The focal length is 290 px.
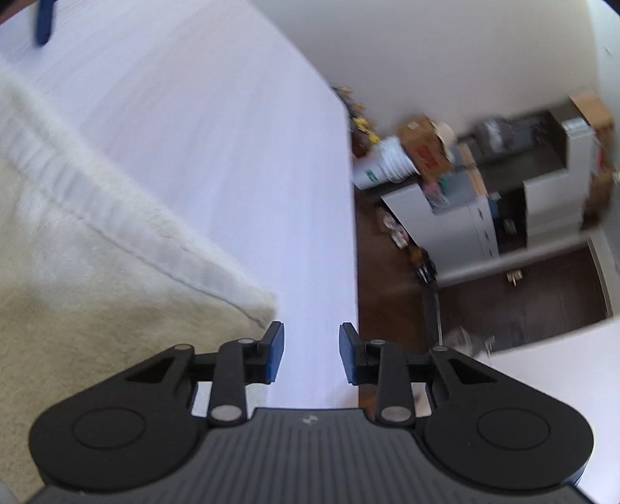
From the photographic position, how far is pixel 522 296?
257.5 cm

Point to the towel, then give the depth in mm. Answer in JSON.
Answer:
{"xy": [116, 248], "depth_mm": 94}

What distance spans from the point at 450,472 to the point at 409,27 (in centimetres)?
185.9

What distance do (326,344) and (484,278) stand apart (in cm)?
341.6

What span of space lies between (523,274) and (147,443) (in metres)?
3.611

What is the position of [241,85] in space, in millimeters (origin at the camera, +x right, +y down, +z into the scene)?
(-57, -147, 201)

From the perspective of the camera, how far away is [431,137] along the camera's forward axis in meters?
1.610

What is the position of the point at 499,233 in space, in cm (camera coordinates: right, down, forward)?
(211.4, -32.7, 269.6)

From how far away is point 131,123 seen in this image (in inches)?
4.58

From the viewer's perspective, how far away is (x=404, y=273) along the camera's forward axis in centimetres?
251.3

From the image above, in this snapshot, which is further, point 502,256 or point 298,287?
point 502,256

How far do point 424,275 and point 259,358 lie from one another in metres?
2.952

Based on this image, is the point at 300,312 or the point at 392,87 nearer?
the point at 300,312

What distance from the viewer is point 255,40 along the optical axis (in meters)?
0.236

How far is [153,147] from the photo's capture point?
12.7cm

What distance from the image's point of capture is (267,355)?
9.5 cm

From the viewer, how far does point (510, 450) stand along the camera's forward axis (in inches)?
1.48

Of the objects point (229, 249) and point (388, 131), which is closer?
point (229, 249)
